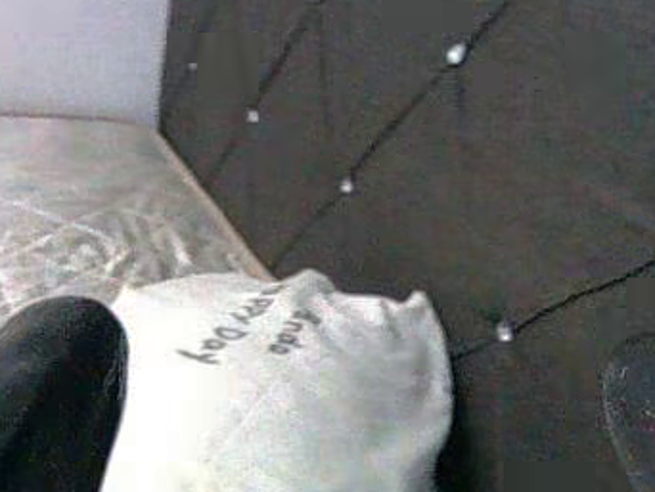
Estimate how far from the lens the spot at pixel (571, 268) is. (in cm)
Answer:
52.4 centimeters
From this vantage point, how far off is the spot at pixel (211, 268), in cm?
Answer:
93.6 centimeters
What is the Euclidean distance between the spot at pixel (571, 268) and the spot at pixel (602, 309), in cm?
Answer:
3.6 centimeters
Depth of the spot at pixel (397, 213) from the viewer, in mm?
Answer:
707 millimeters
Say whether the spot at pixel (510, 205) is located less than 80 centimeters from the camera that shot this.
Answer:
Yes
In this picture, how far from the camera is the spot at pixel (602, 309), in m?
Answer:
0.501 meters
